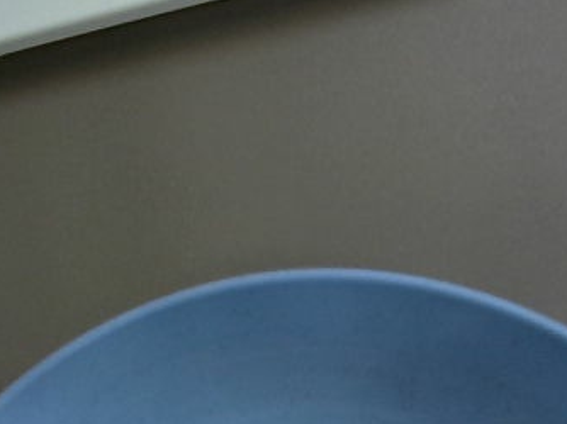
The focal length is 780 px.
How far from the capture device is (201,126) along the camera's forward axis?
0.232 m

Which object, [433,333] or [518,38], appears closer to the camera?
[433,333]

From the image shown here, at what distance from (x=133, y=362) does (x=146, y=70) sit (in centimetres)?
9.6

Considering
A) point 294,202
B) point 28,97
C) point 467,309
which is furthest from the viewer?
point 28,97

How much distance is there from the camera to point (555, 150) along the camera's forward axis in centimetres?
21.6

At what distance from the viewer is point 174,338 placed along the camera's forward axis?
18.9cm

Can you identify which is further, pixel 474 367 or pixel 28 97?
pixel 28 97

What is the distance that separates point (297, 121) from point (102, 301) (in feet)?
0.249

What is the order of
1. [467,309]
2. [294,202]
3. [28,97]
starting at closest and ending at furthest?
[467,309], [294,202], [28,97]

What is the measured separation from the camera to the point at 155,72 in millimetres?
240

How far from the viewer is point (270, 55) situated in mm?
237

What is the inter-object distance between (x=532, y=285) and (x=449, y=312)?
0.115 ft

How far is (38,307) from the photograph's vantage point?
0.220 metres

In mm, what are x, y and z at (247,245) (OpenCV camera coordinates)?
(-10, 9, 218)

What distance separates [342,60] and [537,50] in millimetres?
55

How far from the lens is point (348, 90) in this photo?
230 mm

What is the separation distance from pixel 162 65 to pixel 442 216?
0.096 metres

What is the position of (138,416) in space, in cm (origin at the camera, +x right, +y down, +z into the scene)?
(-3.6, 5.1, 19.1)

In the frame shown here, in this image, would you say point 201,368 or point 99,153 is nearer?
point 201,368

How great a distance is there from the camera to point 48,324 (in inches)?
8.59

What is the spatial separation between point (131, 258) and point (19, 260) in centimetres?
3.4

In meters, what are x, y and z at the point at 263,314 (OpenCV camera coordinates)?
(-0.005, 0.025, 0.189)

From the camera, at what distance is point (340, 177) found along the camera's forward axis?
0.726 feet
